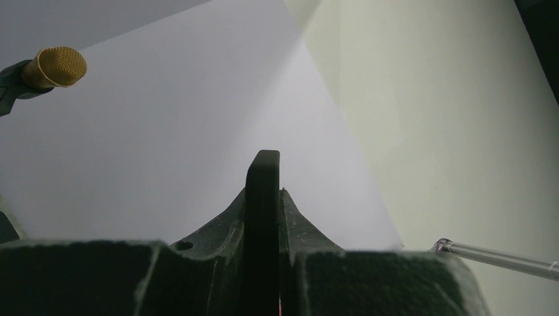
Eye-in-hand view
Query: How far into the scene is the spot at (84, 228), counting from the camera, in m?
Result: about 0.667 m
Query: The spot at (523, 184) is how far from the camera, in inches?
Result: about 51.2 in
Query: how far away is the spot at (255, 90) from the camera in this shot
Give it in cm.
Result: about 83.3 cm
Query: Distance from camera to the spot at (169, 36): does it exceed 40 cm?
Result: yes
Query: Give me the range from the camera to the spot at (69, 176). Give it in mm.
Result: about 670 mm
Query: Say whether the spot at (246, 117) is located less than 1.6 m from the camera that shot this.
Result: yes
